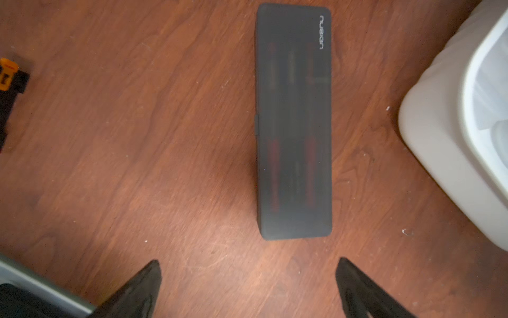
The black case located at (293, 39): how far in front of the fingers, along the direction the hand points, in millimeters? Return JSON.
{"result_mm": 136}
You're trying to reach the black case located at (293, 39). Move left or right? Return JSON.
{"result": "right"}
